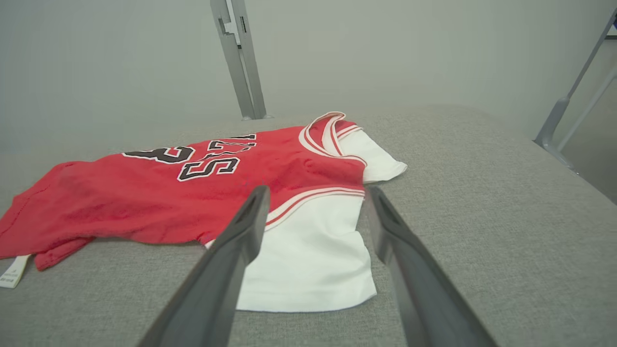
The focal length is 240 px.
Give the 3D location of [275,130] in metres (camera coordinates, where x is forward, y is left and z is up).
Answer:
(0.358, 0.048, 0.064)

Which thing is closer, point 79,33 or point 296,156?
point 296,156

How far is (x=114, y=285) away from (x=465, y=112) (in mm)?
539

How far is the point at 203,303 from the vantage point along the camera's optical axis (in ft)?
0.20

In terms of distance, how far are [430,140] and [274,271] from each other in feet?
0.92

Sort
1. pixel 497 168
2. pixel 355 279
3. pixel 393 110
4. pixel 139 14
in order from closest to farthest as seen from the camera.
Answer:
pixel 355 279 < pixel 497 168 < pixel 393 110 < pixel 139 14

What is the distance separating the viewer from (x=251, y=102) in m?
0.71

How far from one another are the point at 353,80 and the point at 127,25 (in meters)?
0.60

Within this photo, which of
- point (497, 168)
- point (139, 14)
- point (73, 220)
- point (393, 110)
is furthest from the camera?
point (139, 14)

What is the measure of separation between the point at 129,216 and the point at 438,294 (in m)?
0.28

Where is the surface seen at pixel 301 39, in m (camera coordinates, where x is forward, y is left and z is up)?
(0.608, 0.017, 0.344)

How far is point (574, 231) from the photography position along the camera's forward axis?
0.705 feet

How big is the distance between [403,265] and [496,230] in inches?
8.42

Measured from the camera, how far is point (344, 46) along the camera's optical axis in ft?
2.04

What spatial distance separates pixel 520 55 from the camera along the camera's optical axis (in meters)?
0.64

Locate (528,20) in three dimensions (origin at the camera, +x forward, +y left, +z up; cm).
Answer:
(58.8, -57.5, 39.8)

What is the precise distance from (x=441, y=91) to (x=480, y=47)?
139mm

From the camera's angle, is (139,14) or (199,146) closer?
(199,146)

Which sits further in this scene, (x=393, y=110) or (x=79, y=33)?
(x=79, y=33)

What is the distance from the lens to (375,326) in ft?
0.56

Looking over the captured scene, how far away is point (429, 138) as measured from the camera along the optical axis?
34.6 centimetres

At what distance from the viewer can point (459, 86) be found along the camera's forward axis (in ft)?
2.28

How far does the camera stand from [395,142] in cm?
33.9
